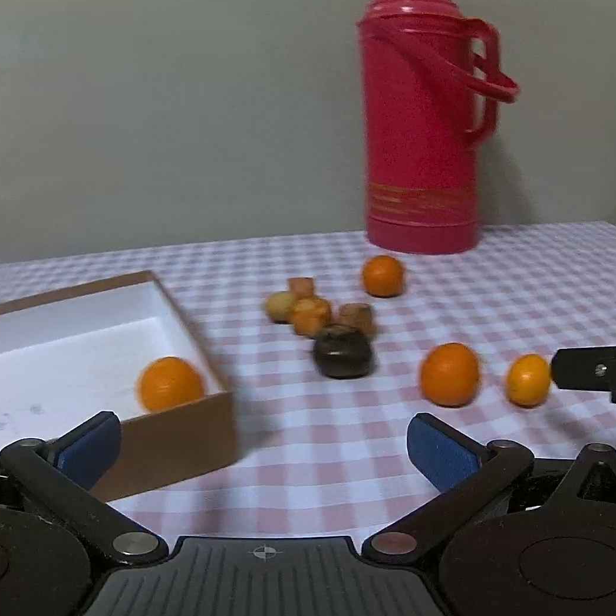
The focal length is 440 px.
The nearer to the camera, of the red flask and the deep orange fruit near (450, 375), is the deep orange fruit.
The physical width of the dark round fruit near (342, 351) comes out to four centimetres.
The dark round fruit near (342, 351) is at a depth of twenty-eight centimetres.
